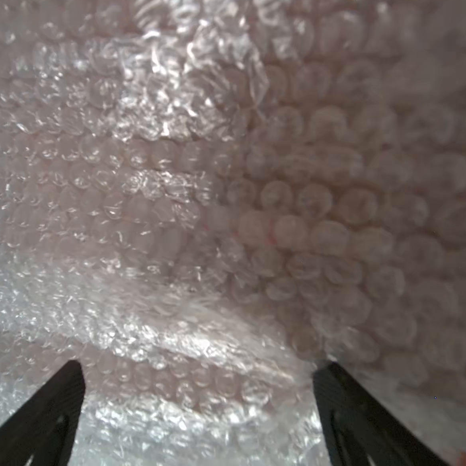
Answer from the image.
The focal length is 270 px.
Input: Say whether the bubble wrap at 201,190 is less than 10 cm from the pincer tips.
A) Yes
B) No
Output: A
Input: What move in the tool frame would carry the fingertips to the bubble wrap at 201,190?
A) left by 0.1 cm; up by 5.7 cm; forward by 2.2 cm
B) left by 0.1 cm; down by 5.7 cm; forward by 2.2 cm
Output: A
